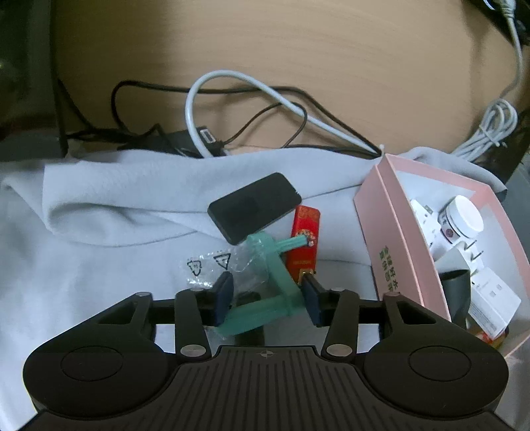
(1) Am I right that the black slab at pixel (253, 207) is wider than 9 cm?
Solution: No.
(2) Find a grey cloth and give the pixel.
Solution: (99, 232)
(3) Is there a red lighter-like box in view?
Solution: Yes.
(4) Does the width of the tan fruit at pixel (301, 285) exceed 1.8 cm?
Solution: Tan fruit not visible.
